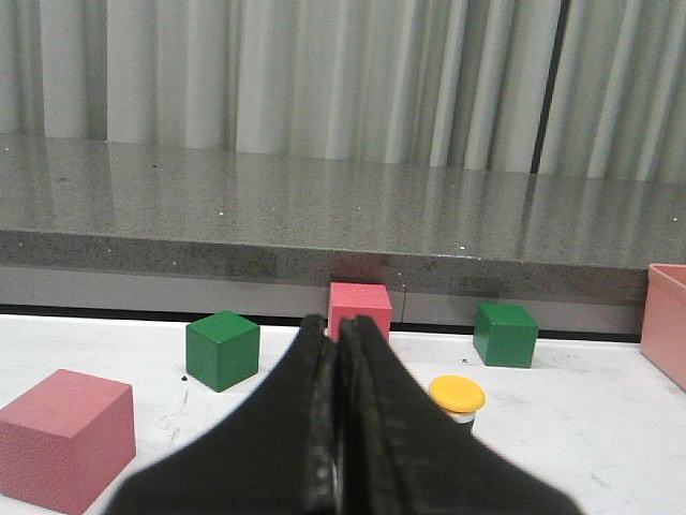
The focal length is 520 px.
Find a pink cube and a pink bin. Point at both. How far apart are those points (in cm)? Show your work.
Pink cube: at (68, 442), depth ≈ 31.2 cm
Pink bin: at (662, 338), depth ≈ 55.0 cm
Difference in the image plane ≈ 49.4 cm
Depth difference = 55.0 − 31.2 = 23.8 cm
Total distance = √(difference in the image plane² + depth difference²) = √(49.4² + 23.8²) = 54.8 cm
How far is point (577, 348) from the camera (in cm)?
59.4
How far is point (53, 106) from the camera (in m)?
1.108
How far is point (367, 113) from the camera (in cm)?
118.4
